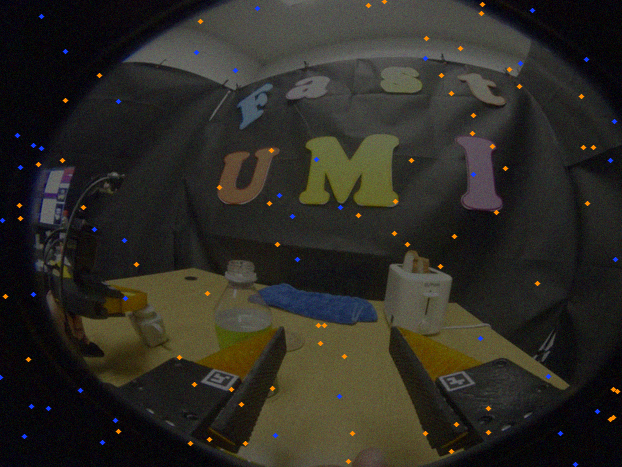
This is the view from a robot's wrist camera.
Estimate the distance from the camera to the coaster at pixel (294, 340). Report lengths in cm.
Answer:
about 38.7 centimetres
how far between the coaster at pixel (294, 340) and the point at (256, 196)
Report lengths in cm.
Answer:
about 66.0 centimetres
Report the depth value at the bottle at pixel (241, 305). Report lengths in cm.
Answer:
about 18.5 centimetres
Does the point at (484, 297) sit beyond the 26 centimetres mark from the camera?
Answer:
yep
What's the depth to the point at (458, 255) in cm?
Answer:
about 52.2 centimetres
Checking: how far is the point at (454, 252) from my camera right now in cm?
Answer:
about 52.8 centimetres
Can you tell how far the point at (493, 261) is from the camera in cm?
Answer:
about 45.7 centimetres
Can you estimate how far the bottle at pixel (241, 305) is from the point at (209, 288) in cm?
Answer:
about 57.9 centimetres
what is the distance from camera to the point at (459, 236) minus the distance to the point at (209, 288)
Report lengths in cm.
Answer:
about -14.1 centimetres
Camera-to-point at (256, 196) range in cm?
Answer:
about 85.3 centimetres
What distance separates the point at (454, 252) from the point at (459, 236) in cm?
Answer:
about 6.0 centimetres
